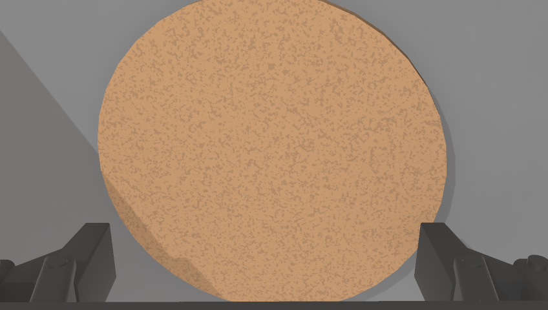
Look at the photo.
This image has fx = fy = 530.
Is the spot at pixel (317, 63) further left than the gripper is?
Answer:
No.
Sideways and up-down adjustment to point the claw at the coaster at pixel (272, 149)? I need it in cm.
Answer:
Slide 0.2 centimetres right and 2.6 centimetres up.
In the robot's wrist image, does the tool tip move up or down to aim at the spot at pixel (317, 63)?
Answer:
Up, as the camera sees it.
Are you pointing at the spot at pixel (211, 238) closely enough that the miss is under 4 centimetres?
Answer:
Yes.
sideways move needed to align with the spot at pixel (366, 260)? I need it in cm.
Answer:
Maybe 3.0 centimetres right.
